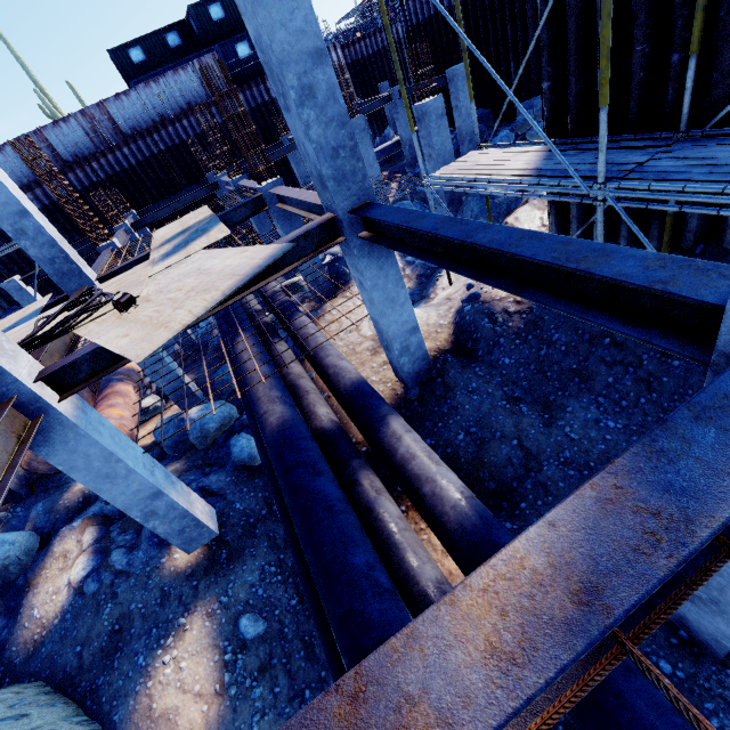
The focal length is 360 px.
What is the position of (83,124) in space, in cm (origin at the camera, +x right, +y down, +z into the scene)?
(-1761, -1504, 2286)

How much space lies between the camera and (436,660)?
1.09m

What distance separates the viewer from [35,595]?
7.06m

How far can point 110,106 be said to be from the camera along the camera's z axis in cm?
2302

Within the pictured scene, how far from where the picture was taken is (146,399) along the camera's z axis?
43.0 feet

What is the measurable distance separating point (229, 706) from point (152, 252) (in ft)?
27.5

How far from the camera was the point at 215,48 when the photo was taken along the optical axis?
78.7ft

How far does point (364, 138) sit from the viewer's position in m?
14.2

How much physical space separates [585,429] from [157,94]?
31.0 meters

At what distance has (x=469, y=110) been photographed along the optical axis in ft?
51.0

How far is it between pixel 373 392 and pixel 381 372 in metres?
1.65

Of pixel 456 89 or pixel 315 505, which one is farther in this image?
pixel 456 89

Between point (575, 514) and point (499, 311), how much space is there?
621 cm

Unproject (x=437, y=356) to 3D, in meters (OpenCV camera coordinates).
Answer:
(1.49, -0.18, 7.49)

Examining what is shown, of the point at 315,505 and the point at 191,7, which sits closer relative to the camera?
the point at 315,505

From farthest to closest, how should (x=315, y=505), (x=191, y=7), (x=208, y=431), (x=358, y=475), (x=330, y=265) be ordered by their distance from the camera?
1. (x=191, y=7)
2. (x=330, y=265)
3. (x=208, y=431)
4. (x=358, y=475)
5. (x=315, y=505)

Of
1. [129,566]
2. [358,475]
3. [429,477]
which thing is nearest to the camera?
[429,477]

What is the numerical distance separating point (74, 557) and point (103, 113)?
2730 cm

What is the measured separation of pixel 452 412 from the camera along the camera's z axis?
6551 mm

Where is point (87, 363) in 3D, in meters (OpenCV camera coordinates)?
(-3.62, -0.02, 4.75)

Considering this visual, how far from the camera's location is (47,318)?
620 cm

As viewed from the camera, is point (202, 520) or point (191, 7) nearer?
point (202, 520)

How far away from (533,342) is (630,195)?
257 cm
